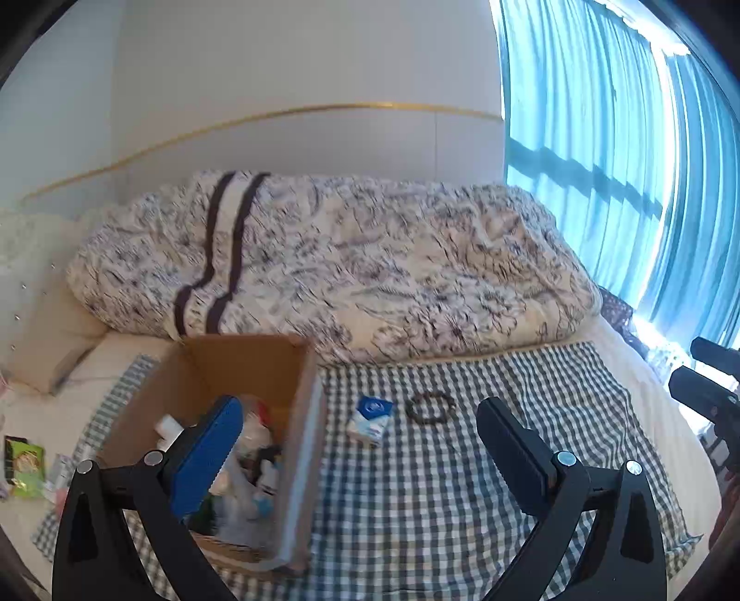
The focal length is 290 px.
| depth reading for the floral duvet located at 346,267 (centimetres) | 66 |
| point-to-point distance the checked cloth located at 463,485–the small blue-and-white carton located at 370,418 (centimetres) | 17 |
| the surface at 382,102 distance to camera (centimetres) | 95 |
